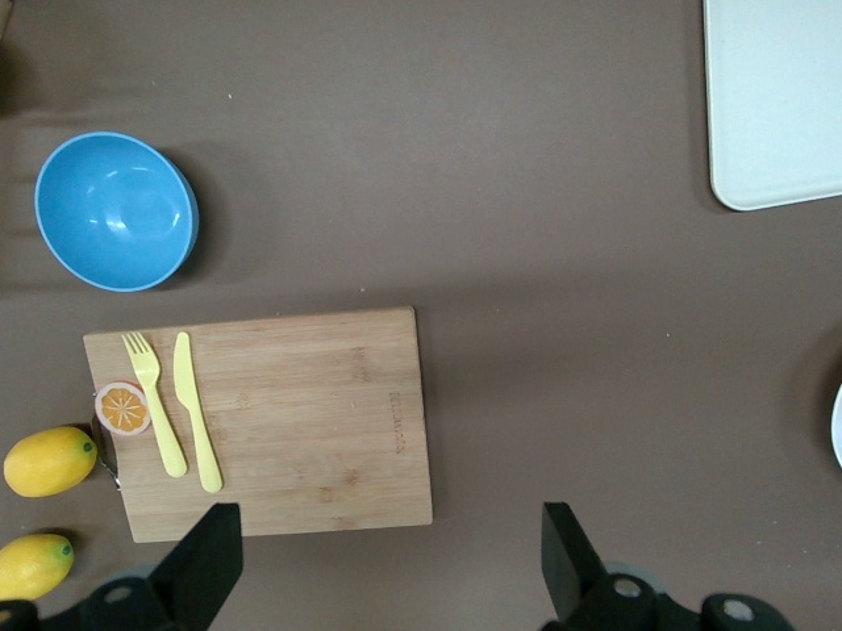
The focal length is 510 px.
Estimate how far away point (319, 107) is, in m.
0.468
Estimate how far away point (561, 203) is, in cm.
48.6
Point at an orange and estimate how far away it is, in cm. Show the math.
Pixel: (121, 406)
Endpoints: (117, 381), (126, 435)
Size in the image = sqrt((126 - 117)^2 + (435 - 381)^2) = 55 px
Actual size ≈ 5.8 cm
Distance from the camera = focal length * actual size / size in the image = 510 * 5.8 / 55 = 53.8 cm
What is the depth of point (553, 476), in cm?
54.9
